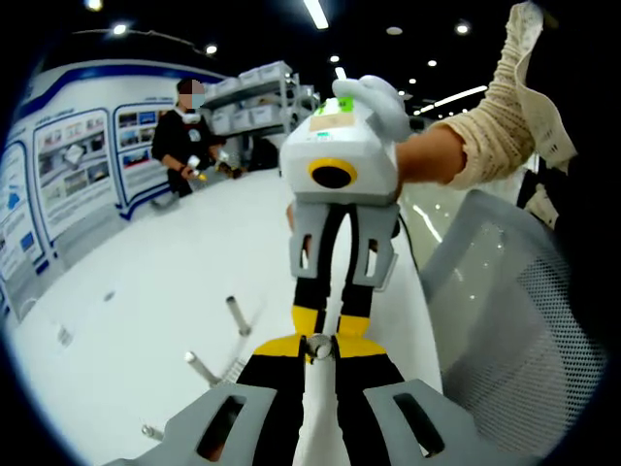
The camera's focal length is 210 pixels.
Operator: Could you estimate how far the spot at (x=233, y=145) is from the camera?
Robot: 3089 mm
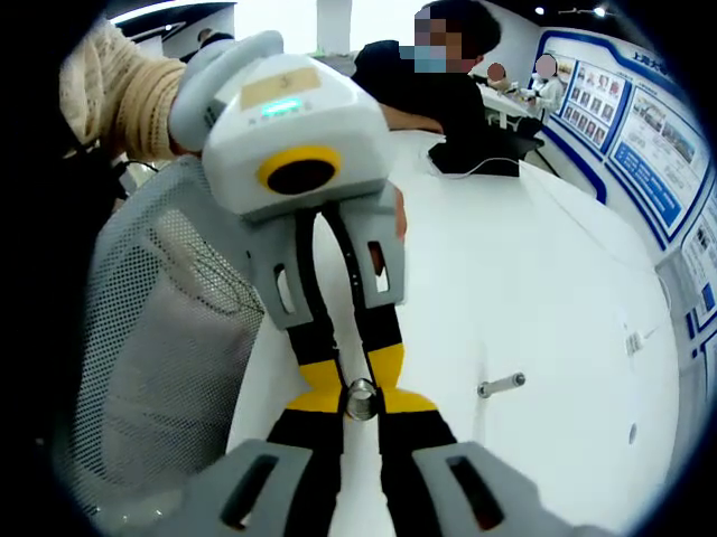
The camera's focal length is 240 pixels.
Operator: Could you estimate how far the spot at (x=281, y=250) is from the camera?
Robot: 113 mm
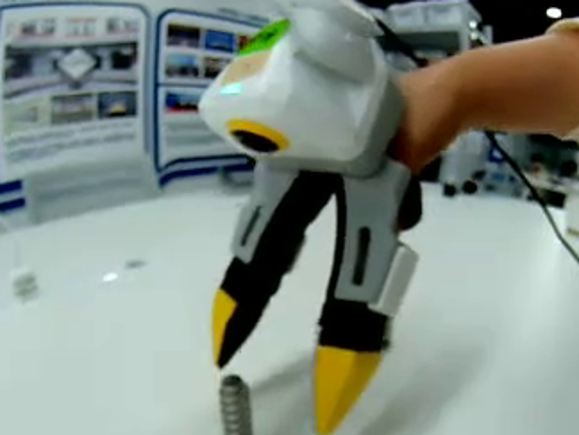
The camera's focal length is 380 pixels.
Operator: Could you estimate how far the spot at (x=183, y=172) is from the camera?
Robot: 2443 mm
